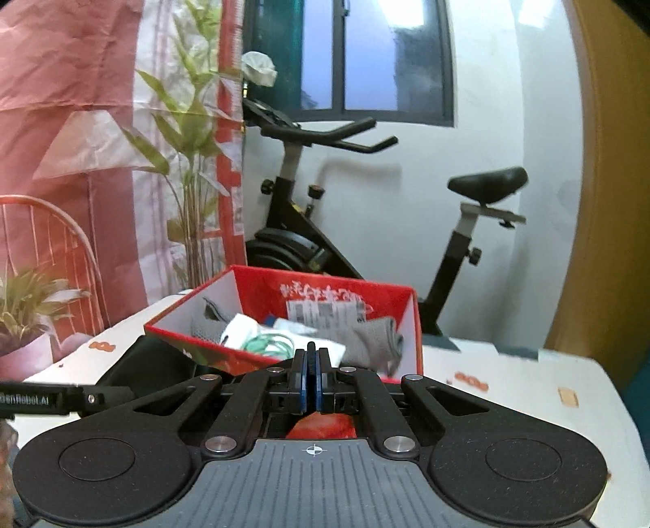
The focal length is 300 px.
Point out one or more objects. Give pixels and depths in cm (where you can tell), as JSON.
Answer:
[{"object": "green cord", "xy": [272, 345]}, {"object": "potted plant", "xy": [24, 317]}, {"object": "box", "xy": [284, 293], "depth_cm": 50.1}, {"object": "red patterned curtain", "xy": [81, 122], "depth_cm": 37.3}, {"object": "white packet", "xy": [244, 331], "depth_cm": 39.4}, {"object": "exercise bike", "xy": [325, 244], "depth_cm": 98.7}]

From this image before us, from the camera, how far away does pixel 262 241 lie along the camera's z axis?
105.2cm

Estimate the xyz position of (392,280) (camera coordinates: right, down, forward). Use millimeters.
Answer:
(335, -14, 1213)

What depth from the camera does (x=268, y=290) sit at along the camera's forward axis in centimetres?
50.8

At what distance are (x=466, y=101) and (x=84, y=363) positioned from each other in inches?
53.40

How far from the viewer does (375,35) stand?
3.293 feet

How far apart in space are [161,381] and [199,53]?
0.783 m

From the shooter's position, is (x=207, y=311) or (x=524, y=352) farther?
(x=524, y=352)

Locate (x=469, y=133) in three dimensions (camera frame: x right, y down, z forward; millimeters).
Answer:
(590, -560, 908)

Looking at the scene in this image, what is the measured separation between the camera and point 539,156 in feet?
2.222

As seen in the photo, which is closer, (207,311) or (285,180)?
(207,311)

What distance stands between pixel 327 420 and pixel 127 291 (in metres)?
0.520

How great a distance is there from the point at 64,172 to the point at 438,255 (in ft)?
3.892

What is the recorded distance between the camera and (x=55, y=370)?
1.243 ft

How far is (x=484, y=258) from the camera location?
3.413 feet

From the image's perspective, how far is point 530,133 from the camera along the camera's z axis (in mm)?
735

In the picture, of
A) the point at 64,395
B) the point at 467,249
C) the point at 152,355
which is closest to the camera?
the point at 64,395

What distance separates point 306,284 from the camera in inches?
19.12
